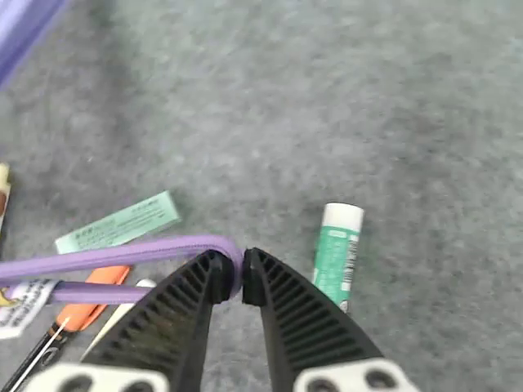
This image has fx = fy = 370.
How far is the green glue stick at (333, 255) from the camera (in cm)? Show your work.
True span ≈ 2.1 cm
Edge pixels: (314, 252), (355, 259)
Span in the image = √((355 - 314)² + (259 - 252)²) = 42 px
Depth = focal length · true span / span in the image = 370 · 2.1 / 42 = 18.5 cm
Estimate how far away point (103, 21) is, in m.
0.224
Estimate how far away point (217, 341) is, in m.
0.193
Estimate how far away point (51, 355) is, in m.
0.179
